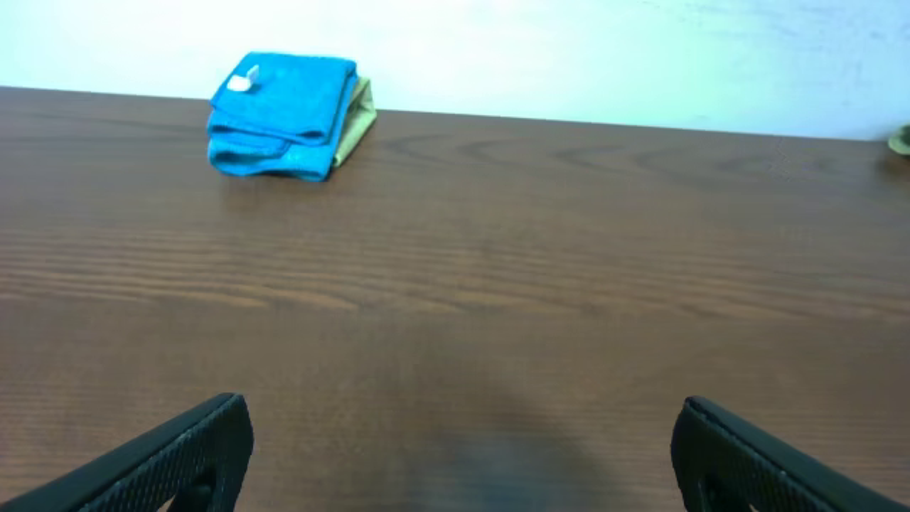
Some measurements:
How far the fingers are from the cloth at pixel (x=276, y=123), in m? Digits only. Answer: 0.409
